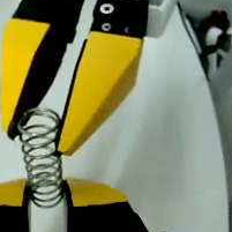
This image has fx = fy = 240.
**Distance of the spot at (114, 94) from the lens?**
3.5 inches

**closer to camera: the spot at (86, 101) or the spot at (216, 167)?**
The spot at (86, 101)

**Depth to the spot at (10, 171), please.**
7.9 inches

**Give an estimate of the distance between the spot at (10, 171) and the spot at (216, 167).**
7.8 inches

